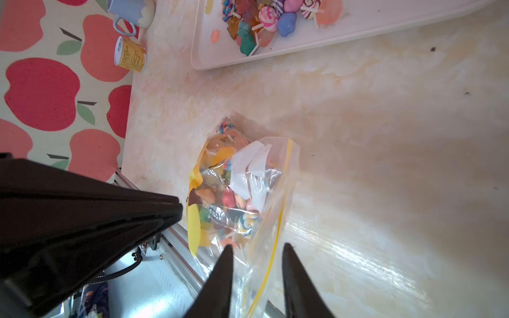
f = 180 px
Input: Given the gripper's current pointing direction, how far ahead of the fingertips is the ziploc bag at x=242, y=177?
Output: 6.5cm ahead.
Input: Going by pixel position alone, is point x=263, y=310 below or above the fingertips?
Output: Point x=263, y=310 appears below the fingertips in the 2D image.
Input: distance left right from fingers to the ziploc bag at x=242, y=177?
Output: My estimate is 1.2cm to the left.
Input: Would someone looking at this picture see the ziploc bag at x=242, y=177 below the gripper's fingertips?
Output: No.
